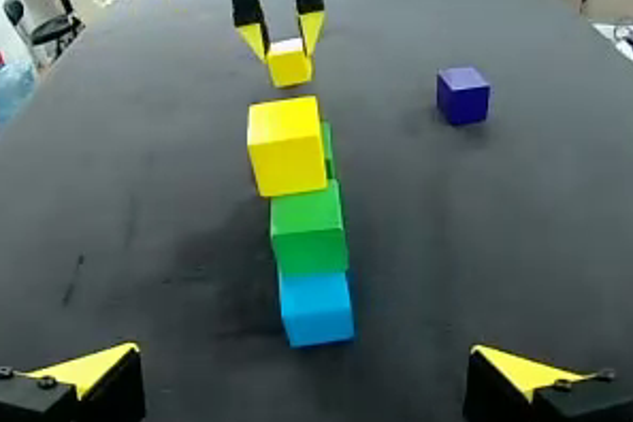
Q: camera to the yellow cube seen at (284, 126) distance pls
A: The depth is 18.6 cm.
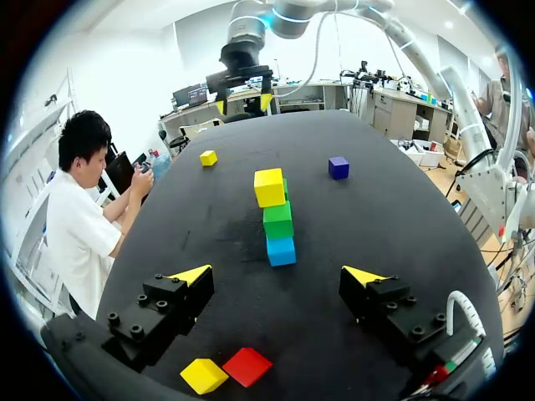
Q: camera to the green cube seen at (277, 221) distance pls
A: The depth is 18.3 cm.
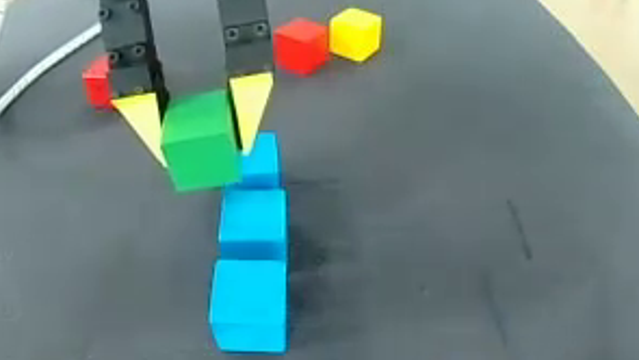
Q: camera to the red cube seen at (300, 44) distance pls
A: The depth is 31.7 cm.
